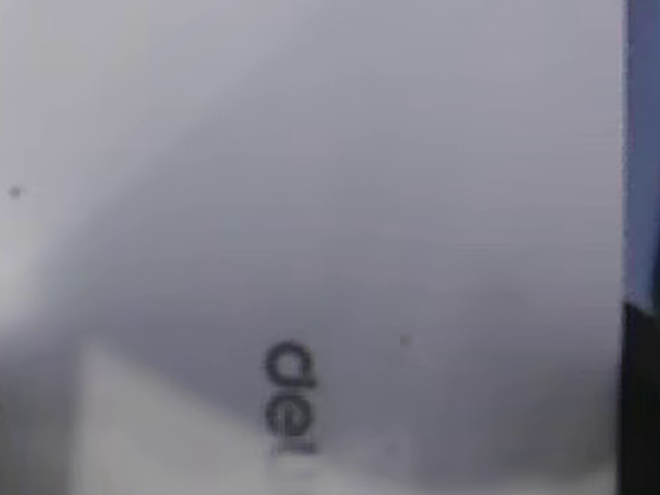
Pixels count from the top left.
Estimate depth: the surface at (x=613, y=150). Reply in plain English. The range from the camera to the surface at (x=613, y=150) is 3.9 in.
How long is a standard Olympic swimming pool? A standard Olympic swimming pool is 50 metres long.
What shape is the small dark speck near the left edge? It is roughly round, like a dot.
Please tell me the depth of the spot at (x=288, y=161) as seen from the camera. Reply in plain English. The distance from the camera to the spot at (x=288, y=161) comes out to 3.9 in.
Could you work out the distance between the spot at (x=288, y=161) and the surface at (x=613, y=150)? Reply in plain English. The direct distance between the spot at (x=288, y=161) and the surface at (x=613, y=150) works out to 1.1 in.
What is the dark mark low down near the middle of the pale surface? It is printed lettering turned on its side, and it seems to include the letters "de".
Checking: how far is the surface at (x=473, y=5) from my camera right now? Reply in plain English. From the lens, the surface at (x=473, y=5) is about 3.8 in away.
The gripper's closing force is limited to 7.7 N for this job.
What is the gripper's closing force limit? The closing force limit is 7.7 N.
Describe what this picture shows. A blurry close-up shows a pale grey surface with shadows, a few small specks and some sideways dark print, with blue and black areas along the right edge.
